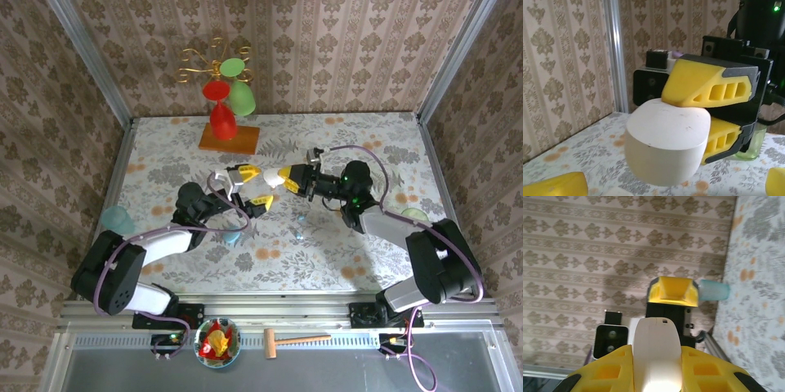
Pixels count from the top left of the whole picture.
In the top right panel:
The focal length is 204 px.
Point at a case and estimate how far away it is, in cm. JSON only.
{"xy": [668, 147], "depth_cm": 8.2}
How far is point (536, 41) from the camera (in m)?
0.530
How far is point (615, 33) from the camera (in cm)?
77.4
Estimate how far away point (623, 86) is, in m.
0.853
